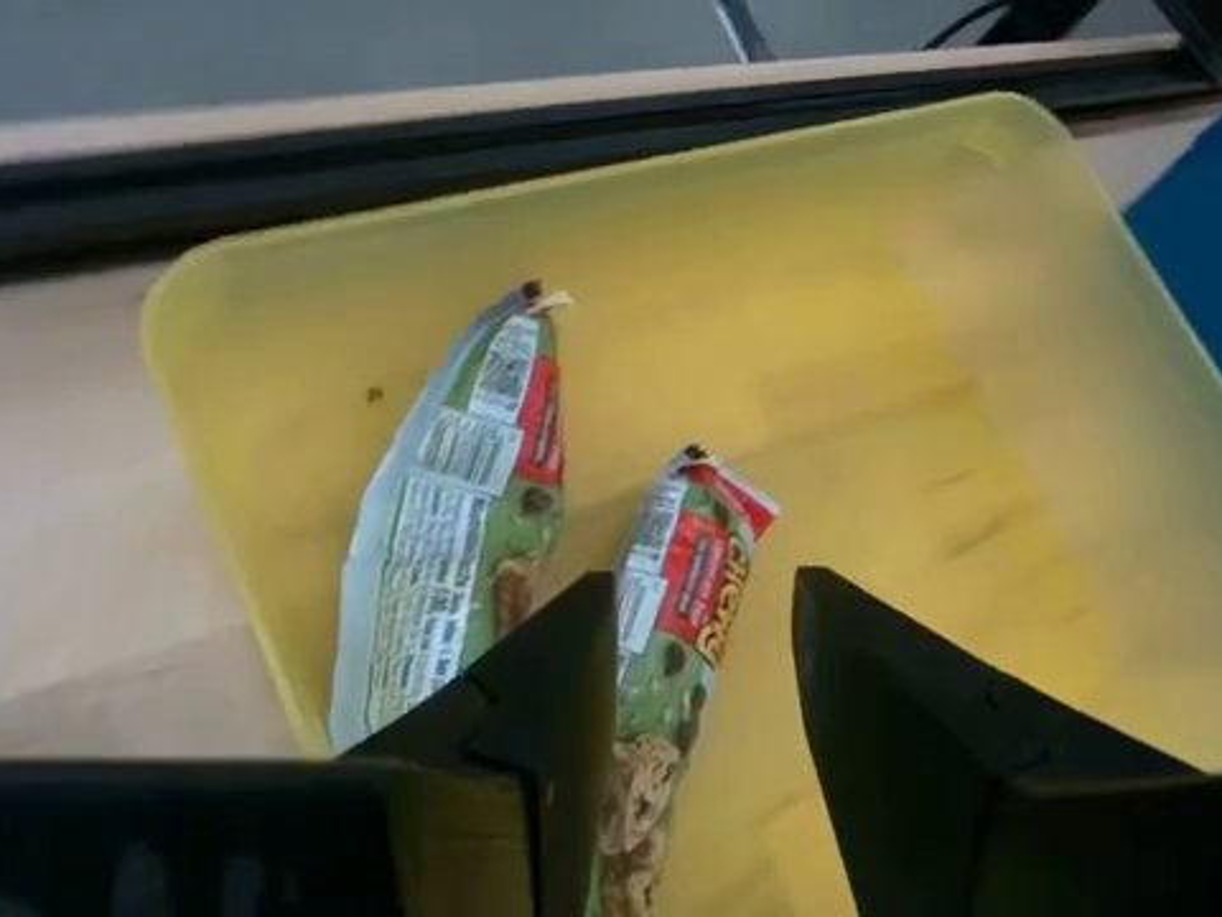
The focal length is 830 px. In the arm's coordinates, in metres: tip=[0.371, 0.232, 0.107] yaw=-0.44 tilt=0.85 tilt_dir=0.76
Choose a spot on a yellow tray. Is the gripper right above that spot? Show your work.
Yellow tray: at (1039, 436)
Where the gripper would land: (511, 718)
Offset right in the image ≈ 0.178 m
Offset up in the image ≈ 0.100 m
Image right, in the arm's axes = (cos(yaw), sin(yaw)) = (cos(-0.44), sin(-0.44)) = (0.905, -0.426)
Image up, in the arm's axes = (-sin(yaw), cos(yaw)) = (0.426, 0.905)
Move = offset right · image right + offset up · image up = 0.178 · (0.905, -0.426) + 0.100 · (0.426, 0.905) = (0.204, 0.015) m
New position = tip + move = (0.371, 0.232) + (0.204, 0.015) = (0.575, 0.247) m
Length of the move = √(0.204² + 0.015²) = 0.205 m
Lined up (within 0.02 m)? 0.205 ≥ 0.02, so no
